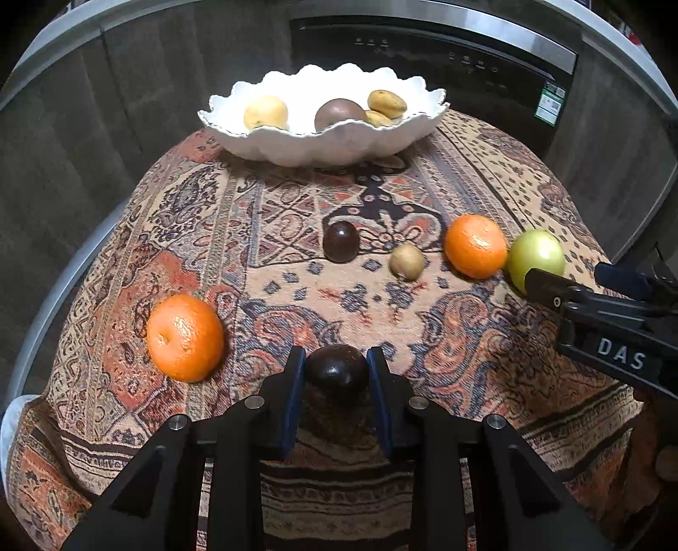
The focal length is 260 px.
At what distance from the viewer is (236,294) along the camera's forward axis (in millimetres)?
164

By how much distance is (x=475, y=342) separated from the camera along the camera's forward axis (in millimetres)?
142

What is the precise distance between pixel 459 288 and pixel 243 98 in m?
0.354

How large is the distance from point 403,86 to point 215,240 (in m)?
0.322

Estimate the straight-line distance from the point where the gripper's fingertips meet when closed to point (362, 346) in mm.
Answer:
21

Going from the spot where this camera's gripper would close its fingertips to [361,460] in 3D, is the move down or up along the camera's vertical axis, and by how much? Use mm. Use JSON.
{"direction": "down", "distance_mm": 51}

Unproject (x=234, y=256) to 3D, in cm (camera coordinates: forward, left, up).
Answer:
(18.2, 7.5, 2.3)

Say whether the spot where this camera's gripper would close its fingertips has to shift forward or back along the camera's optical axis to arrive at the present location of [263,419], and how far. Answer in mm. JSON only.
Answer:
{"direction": "back", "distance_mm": 60}

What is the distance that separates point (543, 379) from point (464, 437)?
0.116 m

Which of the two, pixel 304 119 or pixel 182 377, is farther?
pixel 304 119

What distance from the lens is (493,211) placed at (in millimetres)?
207

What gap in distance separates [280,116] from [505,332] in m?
0.307

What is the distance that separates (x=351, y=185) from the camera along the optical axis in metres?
0.228

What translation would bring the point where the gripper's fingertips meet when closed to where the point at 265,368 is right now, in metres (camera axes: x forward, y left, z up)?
(0.007, 0.039, -0.010)

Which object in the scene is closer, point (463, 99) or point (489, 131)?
point (489, 131)

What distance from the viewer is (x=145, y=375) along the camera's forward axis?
0.431ft

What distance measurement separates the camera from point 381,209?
8.19 inches

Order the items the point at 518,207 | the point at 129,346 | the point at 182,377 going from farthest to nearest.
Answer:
1. the point at 518,207
2. the point at 129,346
3. the point at 182,377

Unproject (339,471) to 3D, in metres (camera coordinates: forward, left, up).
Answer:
(0.106, -0.002, -0.091)

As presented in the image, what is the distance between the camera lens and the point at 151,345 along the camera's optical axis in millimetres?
111

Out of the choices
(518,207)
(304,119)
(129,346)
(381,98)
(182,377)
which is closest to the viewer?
(182,377)

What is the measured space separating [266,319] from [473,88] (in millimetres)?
529

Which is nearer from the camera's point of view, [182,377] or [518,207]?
[182,377]

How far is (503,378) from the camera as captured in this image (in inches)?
5.02

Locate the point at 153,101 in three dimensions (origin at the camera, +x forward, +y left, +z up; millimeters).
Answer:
(274, 311, 319)

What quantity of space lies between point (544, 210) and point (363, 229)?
215 mm

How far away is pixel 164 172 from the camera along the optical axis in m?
0.267
